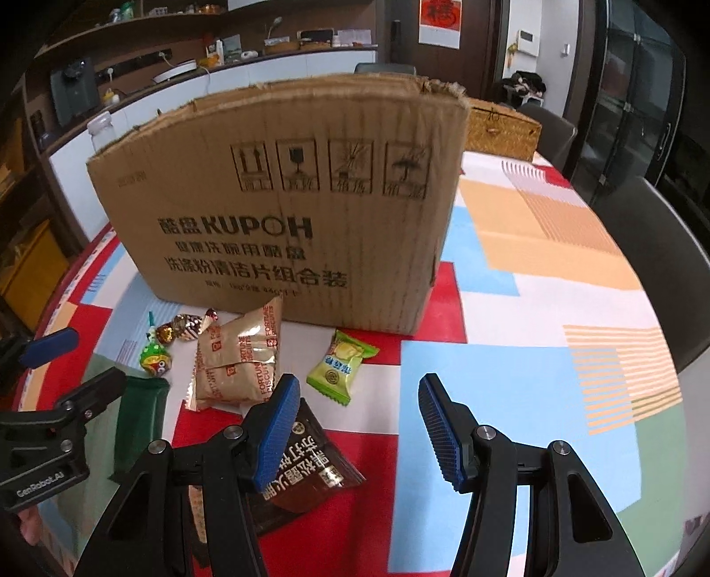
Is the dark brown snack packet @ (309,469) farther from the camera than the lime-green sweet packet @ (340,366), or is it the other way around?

The lime-green sweet packet

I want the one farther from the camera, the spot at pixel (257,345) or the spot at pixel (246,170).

The spot at pixel (257,345)

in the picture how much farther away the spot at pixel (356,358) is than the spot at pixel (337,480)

0.046 m

